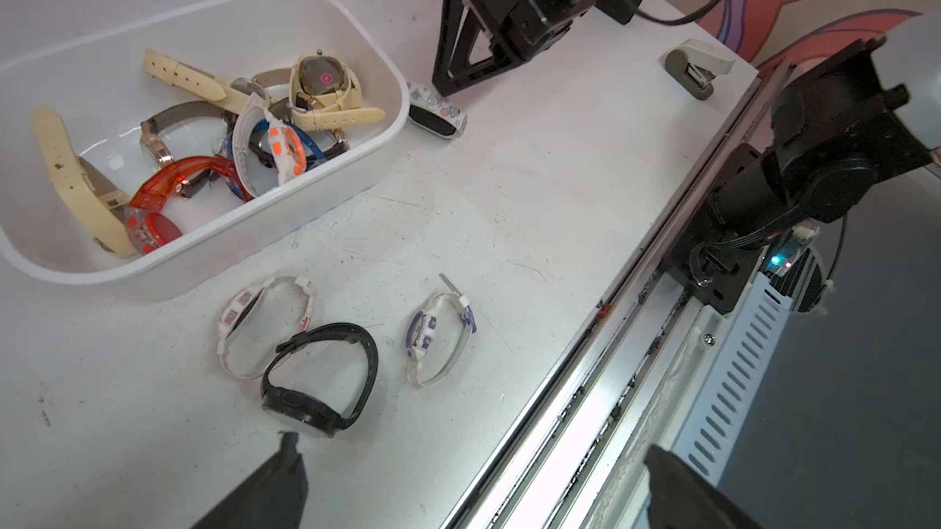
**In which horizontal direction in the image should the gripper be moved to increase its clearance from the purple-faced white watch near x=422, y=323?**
Right

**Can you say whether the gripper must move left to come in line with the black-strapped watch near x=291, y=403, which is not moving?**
Yes

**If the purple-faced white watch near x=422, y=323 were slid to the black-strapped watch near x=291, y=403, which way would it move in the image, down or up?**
Down

